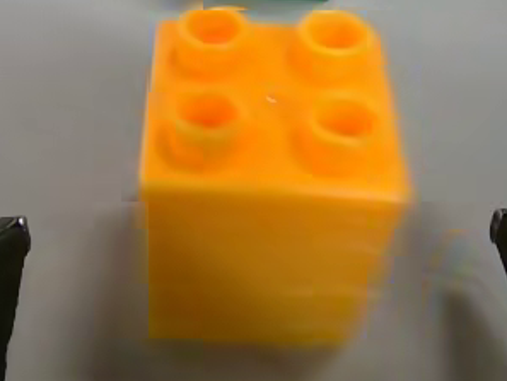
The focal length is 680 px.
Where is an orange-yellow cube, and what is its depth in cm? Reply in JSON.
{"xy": [277, 192], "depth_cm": 8.0}
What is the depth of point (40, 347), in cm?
10.4
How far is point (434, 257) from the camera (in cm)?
11.4
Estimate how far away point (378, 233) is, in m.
0.082
